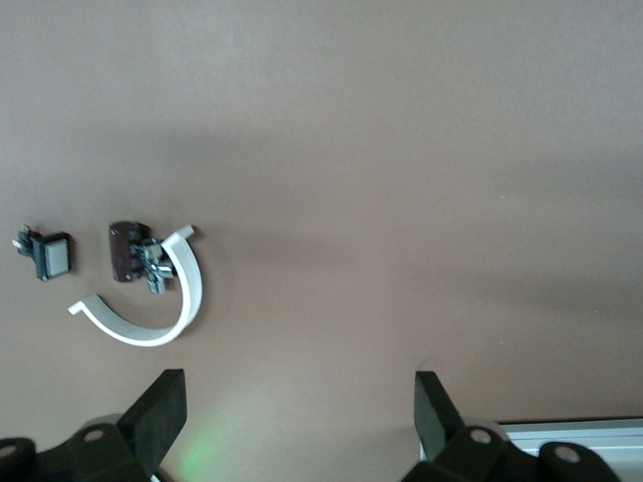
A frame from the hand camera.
**Point to a white curved strip.**
(153, 335)

**camera to the spot at (168, 422) distance pls**
13.4 cm

